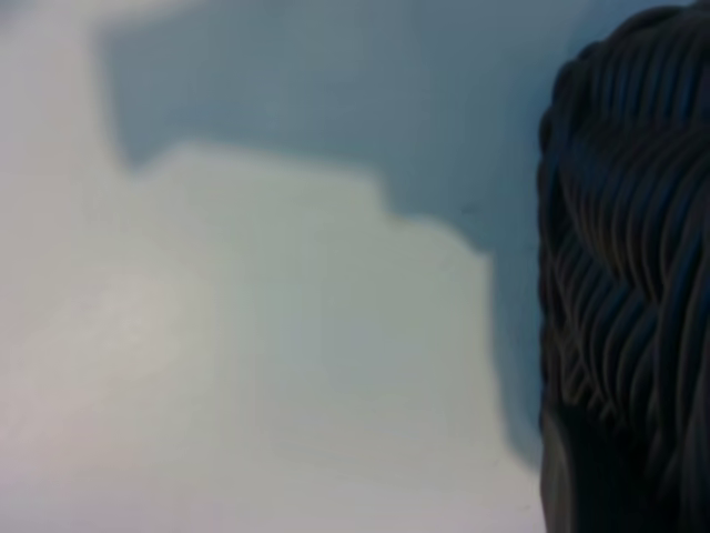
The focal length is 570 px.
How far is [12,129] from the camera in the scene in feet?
0.42

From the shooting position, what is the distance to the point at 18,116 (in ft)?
0.42

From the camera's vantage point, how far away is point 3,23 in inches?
4.70

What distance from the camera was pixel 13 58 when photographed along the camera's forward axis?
12.2 cm

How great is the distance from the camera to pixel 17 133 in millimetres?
129

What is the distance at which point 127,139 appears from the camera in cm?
13.4
